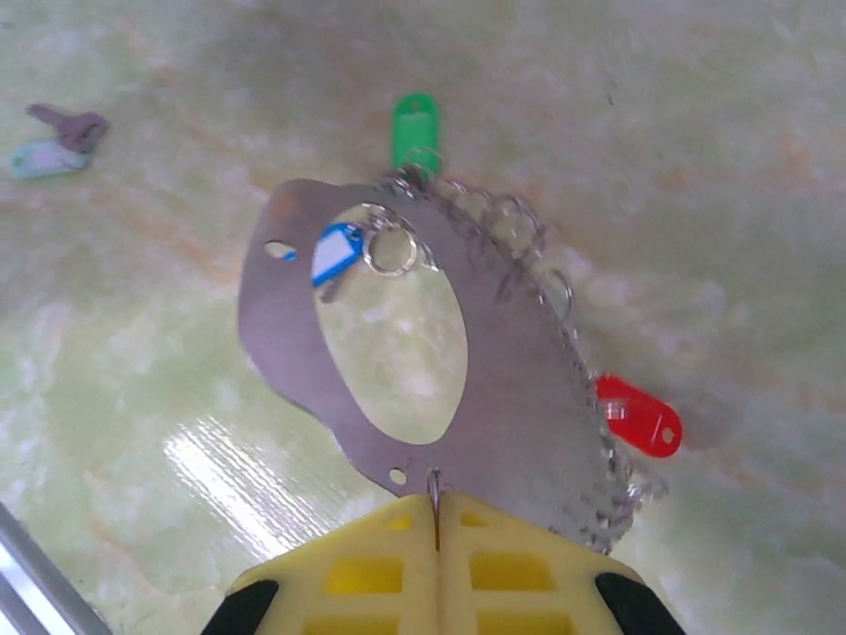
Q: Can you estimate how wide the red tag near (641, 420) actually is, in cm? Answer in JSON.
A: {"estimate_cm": 2.1}
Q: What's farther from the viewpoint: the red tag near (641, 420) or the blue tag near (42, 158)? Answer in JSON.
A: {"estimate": "blue tag"}
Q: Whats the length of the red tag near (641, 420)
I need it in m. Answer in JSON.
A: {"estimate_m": 0.036}
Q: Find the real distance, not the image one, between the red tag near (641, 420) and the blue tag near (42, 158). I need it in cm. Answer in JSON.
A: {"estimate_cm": 32.9}
